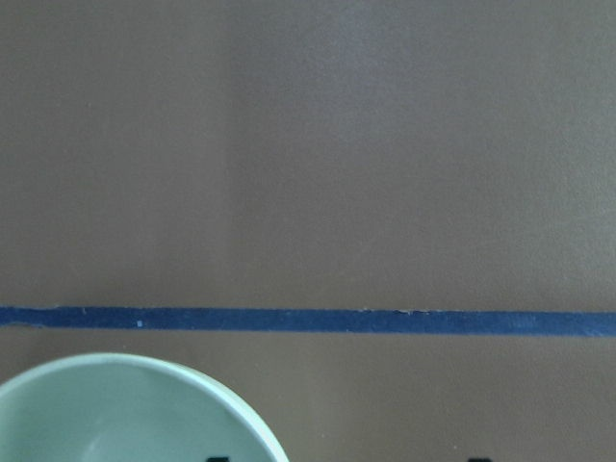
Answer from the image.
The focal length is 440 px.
- Depth to the surface at column 369, row 143, please. I need it in mm. Answer in JSON.
- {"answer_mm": 201}
- Depth reading at the surface at column 74, row 159? I need it in mm. Answer in JSON.
- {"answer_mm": 211}
- Does the surface at column 67, row 350 sit beyond the 300 mm mark from the camera? Answer in JSON.
- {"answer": false}
- What's the camera depth reading for the surface at column 180, row 57? I need it in mm. Answer in JSON.
- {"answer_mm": 213}
